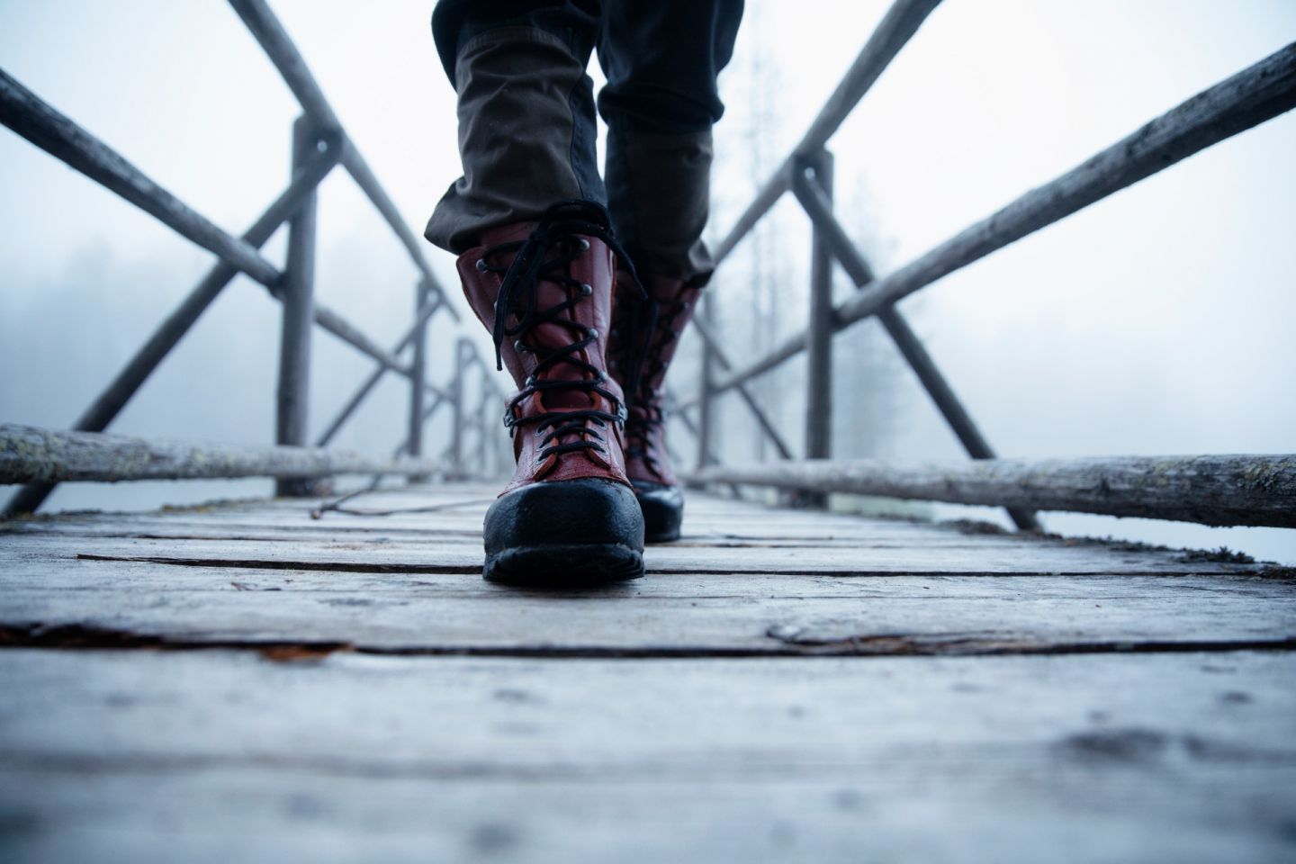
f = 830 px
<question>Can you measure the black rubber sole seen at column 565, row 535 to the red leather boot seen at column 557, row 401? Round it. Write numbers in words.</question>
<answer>Fourteen centimetres.</answer>
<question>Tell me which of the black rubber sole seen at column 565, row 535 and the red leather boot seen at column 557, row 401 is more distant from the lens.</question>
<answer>The red leather boot.</answer>
